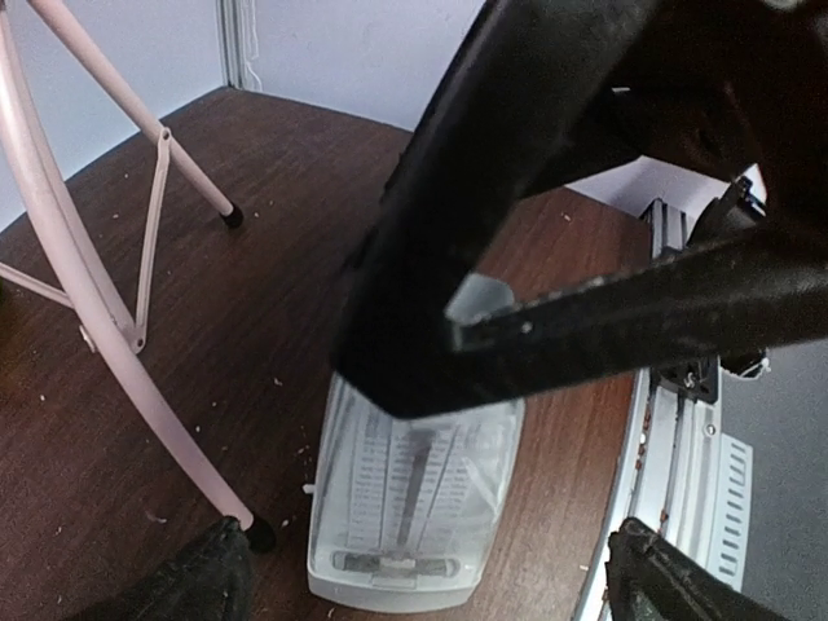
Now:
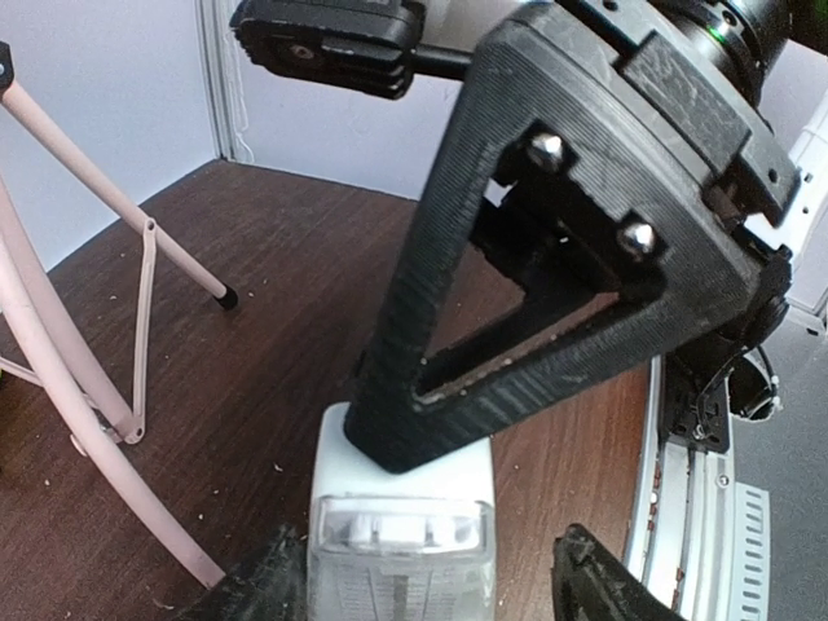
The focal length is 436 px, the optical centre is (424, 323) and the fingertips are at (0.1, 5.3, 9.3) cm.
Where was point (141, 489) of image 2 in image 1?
[148, 386]
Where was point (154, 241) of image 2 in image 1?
[168, 151]
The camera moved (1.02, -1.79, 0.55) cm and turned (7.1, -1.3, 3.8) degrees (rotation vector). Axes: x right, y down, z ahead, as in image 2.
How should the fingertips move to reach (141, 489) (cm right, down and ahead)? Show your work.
Same point in image 1: (148, 386)
Lens distortion: too large to triangulate
Estimated depth ≈ 15.2 cm
Right of the camera ≈ -12.3 cm
Down from the camera ≈ 7.2 cm
From the fingertips = (right, down, depth) − fingertips = (-12.3, 7.2, 15.2) − (0.1, 5.3, 9.3) = (-12.4, 1.9, 5.9) cm
Would closing now pinch that exact spot? no
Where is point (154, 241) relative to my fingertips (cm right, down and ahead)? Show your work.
Same point in image 1: (168, 151)
Lens distortion: too large to triangulate
Estimated depth ≈ 25.4 cm
Right of the camera ≈ -18.4 cm
Down from the camera ≈ -5.6 cm
From the fingertips = (right, down, depth) − fingertips = (-18.4, -5.6, 25.4) − (0.1, 5.3, 9.3) = (-18.5, -10.9, 16.1) cm
Would closing now pinch that exact spot? no
